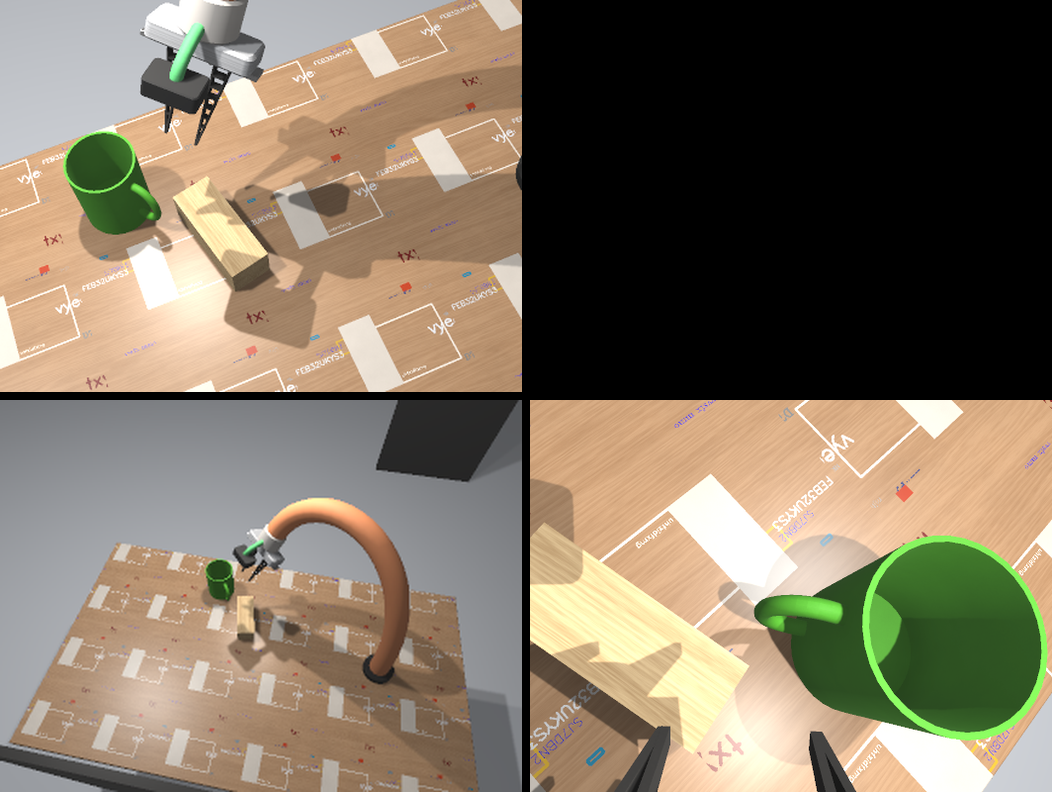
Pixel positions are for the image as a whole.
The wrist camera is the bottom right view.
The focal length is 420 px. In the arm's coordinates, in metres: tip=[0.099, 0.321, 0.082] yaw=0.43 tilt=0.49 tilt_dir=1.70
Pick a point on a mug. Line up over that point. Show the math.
Mug: pixel (924, 640)
Going straight down, the gripper lands at: (704, 702)
Offset right in the image ≈ 0.141 m
Offset up in the image ≈ 0.040 m
Image right, in the arm's axes = (cos(yaw), sin(yaw)) = (cos(0.43), sin(0.43)) = (0.909, 0.417)
Image up, in the arm's axes = (-sin(yaw), cos(yaw)) = (-0.417, 0.909)
Move = offset right · image right + offset up · image up = 0.141 · (0.909, 0.417) + 0.040 · (-0.417, 0.909) = (0.111, 0.095) m
Goal = tip + move = (0.099, 0.321) + (0.111, 0.095) = (0.210, 0.416) m
Distance to move = √(0.111² + 0.095²) = 0.146 m
Lined up before moving (within 0.02 m)? 0.146 ≥ 0.02, so no
